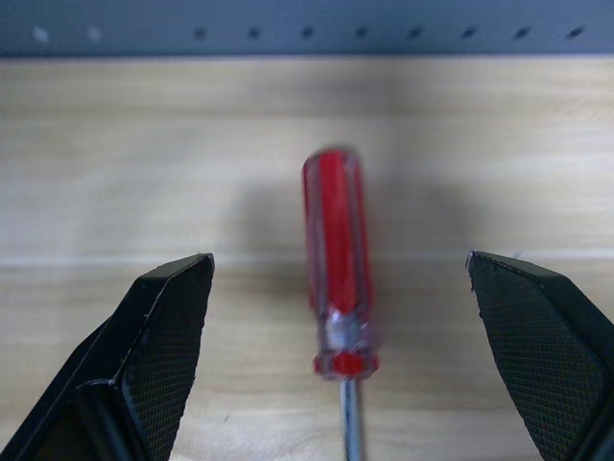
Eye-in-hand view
Of pixel [276, 104] and the slim red-handled screwdriver near [336, 231], the camera is farther from pixel [276, 104].
The camera is separated from pixel [493, 152] by 0.162 meters.
The segment joining pixel [308, 133] and the slim red-handled screwdriver near [336, 231] has a length of 0.052 meters.
From where the picture was taken, pixel [308, 133] is about 0.166 meters away.
Pixel [297, 251] appears at a camera distance of 0.149 meters.
Pixel [508, 118] is at a depth of 0.167 meters.
